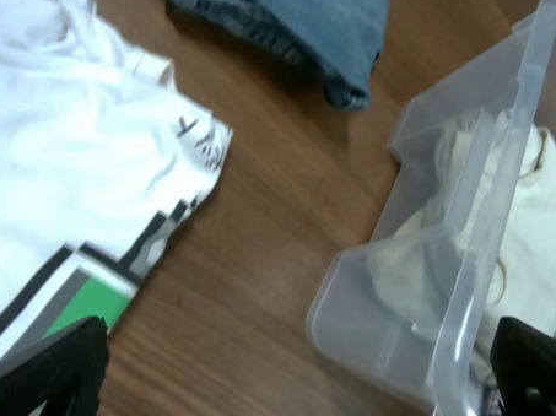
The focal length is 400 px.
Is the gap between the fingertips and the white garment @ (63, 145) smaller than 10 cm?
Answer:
no
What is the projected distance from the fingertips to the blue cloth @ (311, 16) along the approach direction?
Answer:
20.8 cm
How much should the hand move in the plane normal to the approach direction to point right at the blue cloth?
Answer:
right 0.5 cm and up 6.4 cm
